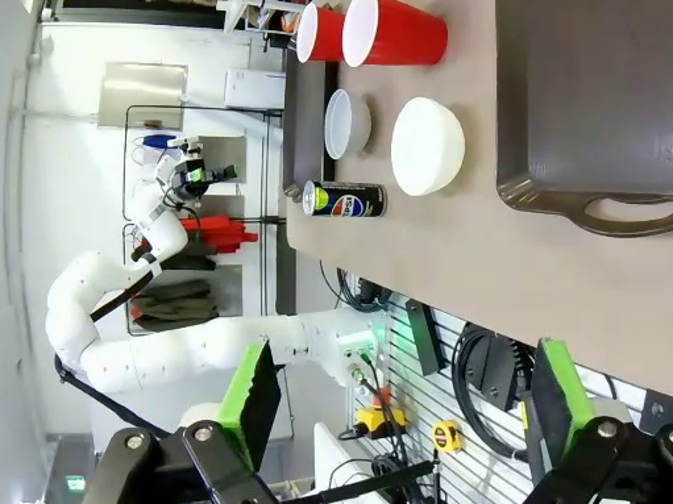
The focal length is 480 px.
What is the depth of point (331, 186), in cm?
66.9
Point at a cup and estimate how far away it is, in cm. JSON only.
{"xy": [386, 32], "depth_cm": 51.2}
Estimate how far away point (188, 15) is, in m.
3.621
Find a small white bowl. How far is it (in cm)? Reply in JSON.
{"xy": [348, 115], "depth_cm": 71.9}
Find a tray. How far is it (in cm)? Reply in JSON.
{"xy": [647, 78], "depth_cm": 32.4}
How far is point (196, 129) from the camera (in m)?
3.812
